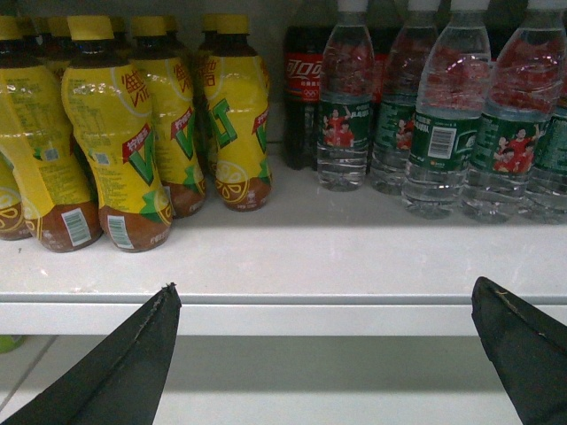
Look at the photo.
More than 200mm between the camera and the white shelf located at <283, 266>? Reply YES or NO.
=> YES
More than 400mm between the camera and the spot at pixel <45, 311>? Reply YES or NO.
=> NO
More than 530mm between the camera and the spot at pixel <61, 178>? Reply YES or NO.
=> NO
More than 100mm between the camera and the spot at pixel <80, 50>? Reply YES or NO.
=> YES
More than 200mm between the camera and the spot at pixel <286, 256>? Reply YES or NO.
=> YES
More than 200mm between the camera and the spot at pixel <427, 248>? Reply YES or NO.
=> YES
